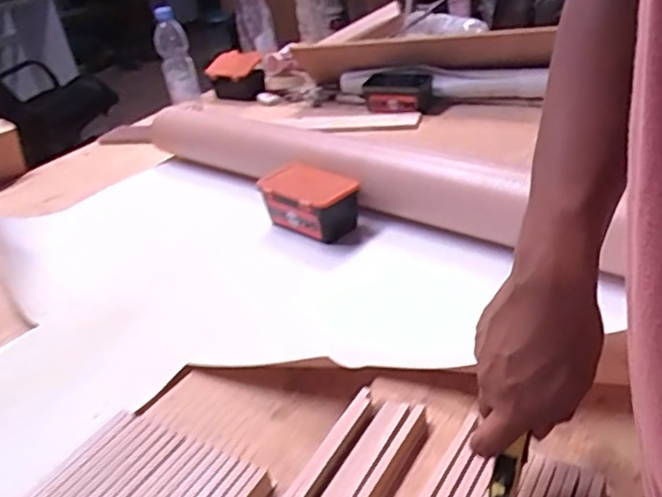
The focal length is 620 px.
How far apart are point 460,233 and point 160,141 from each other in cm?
73.8

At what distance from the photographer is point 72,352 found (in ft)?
2.48

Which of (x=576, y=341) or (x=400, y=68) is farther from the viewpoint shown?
(x=400, y=68)

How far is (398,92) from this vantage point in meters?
1.31

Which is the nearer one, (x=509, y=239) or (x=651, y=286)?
(x=651, y=286)

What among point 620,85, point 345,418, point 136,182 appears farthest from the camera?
point 136,182

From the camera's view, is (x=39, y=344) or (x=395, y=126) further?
(x=395, y=126)

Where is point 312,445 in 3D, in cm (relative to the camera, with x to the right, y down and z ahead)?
(-1.6, 17.7, 56.3)

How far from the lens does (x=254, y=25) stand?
5.330 feet

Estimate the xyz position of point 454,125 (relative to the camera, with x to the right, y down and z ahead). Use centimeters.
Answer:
(24.5, -24.4, 122.8)

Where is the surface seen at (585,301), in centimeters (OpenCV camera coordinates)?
(15.7, 3.3, 37.7)

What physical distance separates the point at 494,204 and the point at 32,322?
62.0cm

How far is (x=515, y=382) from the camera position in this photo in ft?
1.32

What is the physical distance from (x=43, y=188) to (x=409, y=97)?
747 millimetres

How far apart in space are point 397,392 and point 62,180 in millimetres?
948

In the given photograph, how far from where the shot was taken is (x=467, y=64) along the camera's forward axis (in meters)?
1.29

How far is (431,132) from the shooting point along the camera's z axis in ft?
4.01

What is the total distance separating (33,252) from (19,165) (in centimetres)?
43.2

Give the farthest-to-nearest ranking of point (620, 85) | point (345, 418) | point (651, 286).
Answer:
point (345, 418) > point (620, 85) > point (651, 286)

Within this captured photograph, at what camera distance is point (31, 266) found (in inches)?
36.82

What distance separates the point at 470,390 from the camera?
583mm

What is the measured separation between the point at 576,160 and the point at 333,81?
3.819 feet

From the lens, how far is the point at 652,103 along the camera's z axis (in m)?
0.23
